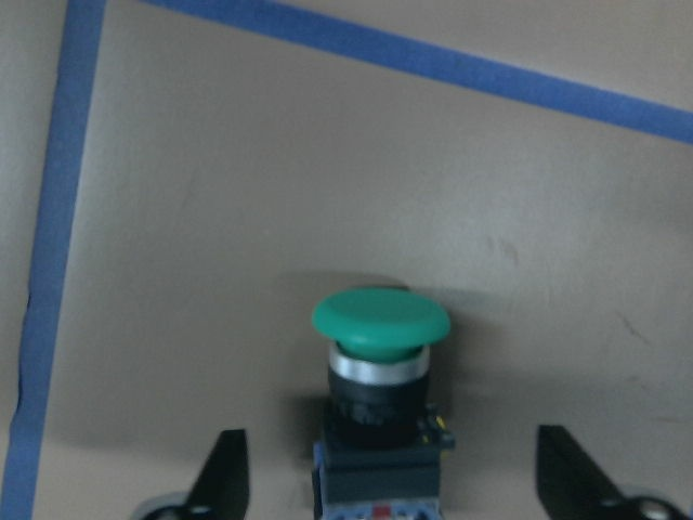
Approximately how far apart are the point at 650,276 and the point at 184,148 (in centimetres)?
16.0

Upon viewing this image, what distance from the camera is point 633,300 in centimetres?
17.5

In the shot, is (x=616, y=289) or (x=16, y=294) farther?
(x=616, y=289)

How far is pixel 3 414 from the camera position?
0.16 meters

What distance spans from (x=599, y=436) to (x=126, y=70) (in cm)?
19.8

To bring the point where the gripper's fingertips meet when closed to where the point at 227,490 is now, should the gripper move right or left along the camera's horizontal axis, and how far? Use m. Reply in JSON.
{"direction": "left", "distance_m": 0.043}

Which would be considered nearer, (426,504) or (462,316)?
(426,504)

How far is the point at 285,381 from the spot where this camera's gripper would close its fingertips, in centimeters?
3.9

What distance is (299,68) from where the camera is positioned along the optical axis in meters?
0.15

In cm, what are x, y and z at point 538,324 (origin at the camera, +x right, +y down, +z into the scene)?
(6.5, 2.1, 17.2)

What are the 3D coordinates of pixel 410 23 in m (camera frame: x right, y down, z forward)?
(0.019, -0.073, 0.153)

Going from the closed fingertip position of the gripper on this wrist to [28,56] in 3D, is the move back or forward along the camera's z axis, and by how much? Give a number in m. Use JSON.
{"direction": "back", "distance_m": 0.018}

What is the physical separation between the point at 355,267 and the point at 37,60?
111 mm

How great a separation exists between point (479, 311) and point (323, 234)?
0.06 meters

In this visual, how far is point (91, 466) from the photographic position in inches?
6.39

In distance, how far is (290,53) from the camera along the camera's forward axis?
150mm

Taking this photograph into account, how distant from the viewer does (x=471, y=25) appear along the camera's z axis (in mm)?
155

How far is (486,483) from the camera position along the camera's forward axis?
17.9 cm

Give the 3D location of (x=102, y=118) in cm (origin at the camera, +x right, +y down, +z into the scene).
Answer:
(-7.2, -4.2, 14.7)

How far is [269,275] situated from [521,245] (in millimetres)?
84

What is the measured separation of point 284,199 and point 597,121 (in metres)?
0.10

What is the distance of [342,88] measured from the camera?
153 millimetres

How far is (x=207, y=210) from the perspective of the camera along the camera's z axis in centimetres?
15.4

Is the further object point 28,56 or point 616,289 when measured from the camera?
point 616,289

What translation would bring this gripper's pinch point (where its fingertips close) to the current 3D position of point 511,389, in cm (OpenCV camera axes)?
(4.4, -1.3, 1.5)
